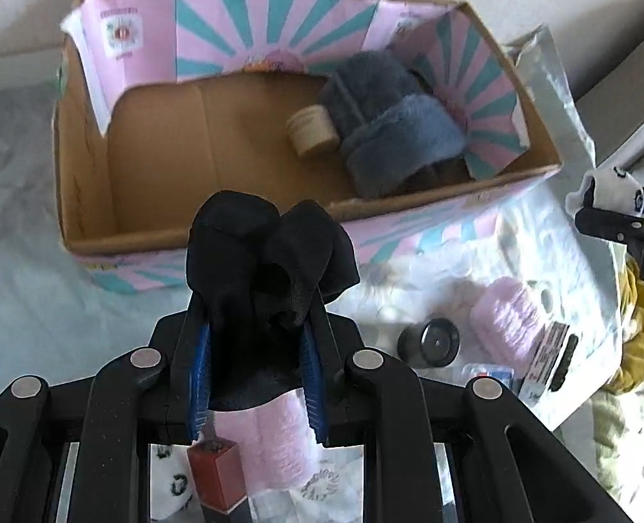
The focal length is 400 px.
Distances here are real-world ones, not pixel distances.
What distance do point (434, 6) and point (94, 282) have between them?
33.3cm

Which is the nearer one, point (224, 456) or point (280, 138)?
point (224, 456)

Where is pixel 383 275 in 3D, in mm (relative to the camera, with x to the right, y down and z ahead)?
(46, 11, 297)

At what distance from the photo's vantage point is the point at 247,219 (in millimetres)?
107

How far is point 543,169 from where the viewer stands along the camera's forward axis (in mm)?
241

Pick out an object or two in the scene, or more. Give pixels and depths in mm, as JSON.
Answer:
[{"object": "open cardboard box", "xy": [102, 202], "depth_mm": 210}, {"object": "dark jar", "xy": [427, 340], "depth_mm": 273}, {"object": "small beige roll", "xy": [312, 131], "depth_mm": 274}, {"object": "bunched black sock", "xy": [263, 259], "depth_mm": 105}, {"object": "grey-blue fluffy slipper", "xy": [385, 118], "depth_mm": 263}]

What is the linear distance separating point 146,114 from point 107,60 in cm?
5.3

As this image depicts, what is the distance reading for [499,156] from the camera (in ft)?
0.97

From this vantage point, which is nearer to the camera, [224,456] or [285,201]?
[224,456]

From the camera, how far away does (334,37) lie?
0.27m

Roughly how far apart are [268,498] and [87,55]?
12.19 inches

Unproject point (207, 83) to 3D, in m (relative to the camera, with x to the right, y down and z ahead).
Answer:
(-0.087, -0.139, 0.277)

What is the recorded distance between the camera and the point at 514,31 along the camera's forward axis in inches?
13.11

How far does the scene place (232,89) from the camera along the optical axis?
0.933 feet

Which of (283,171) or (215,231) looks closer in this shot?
(215,231)

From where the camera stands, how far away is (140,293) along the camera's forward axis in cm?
24.4

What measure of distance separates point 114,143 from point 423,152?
21.8 centimetres

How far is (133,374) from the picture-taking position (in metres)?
0.07
